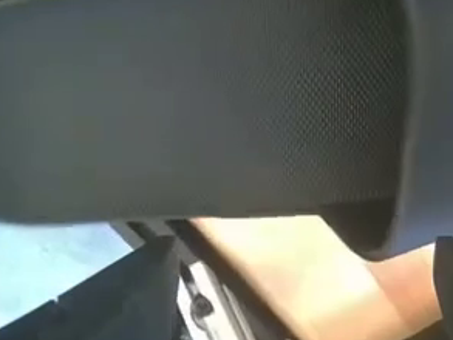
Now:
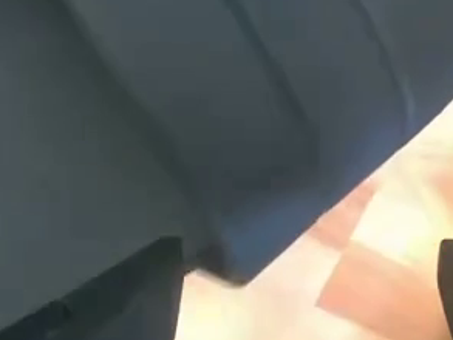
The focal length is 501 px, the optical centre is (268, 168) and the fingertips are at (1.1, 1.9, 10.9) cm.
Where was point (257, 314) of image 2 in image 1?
[314, 242]
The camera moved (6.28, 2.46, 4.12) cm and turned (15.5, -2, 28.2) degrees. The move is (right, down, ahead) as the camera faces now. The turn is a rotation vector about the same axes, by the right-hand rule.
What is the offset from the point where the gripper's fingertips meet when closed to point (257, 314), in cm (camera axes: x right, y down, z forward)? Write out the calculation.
Same point in image 1: (314, 242)
Lens distortion: small
Without the rotation = (314, 242) rotated by (-15.5, 2, -28.2) degrees = (401, 346)
Parallax in x = 401 - 257 = 144 px
Pixels from centre = 401 - 268 = 133 px
Depth = (focal length * move right - pixels from centre * move ahead) / parallax = (501 * 6.28 - 133 * 4.12) / 144 = (3146.28 - 547.96) / 144 = 2598.32 / 144 = 18.0 cm
Right of the camera = (x - centre x) * depth / focal length = (257 - 268) * 18.0 / 501 = -0.4 cm
Down from the camera = (y - centre y) * depth / focal length = (314 - 168) * 18.0 / 501 = 5.2 cm
From the fingertips = (right, down, depth) - fingertips = (-0.4, 5.2, 18.0) - (1.1, 1.9, 10.9) = (-1.5, 3.3, 7.1) cm
Is that point where the fingertips would close? no
